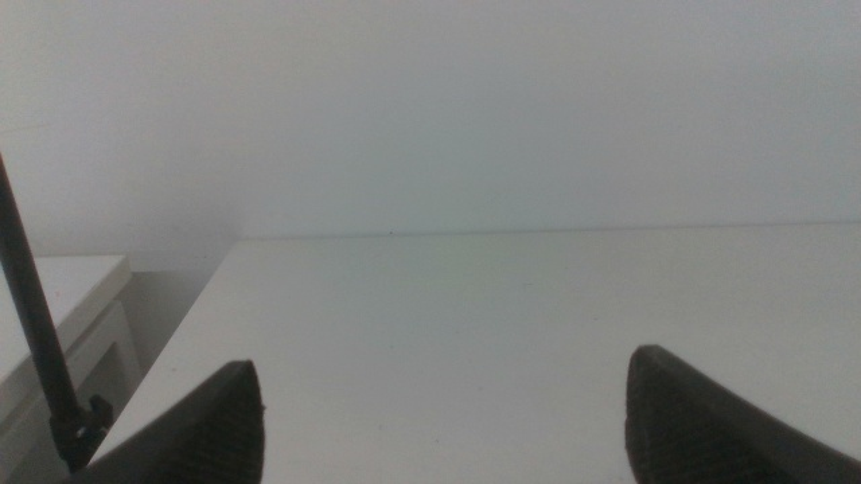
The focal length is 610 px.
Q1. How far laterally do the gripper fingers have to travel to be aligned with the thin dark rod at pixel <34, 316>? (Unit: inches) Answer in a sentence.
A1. Taken left-right from the claw, the thin dark rod at pixel <34, 316> is located 11.2 inches left.

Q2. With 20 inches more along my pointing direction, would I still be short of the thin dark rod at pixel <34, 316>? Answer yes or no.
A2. no

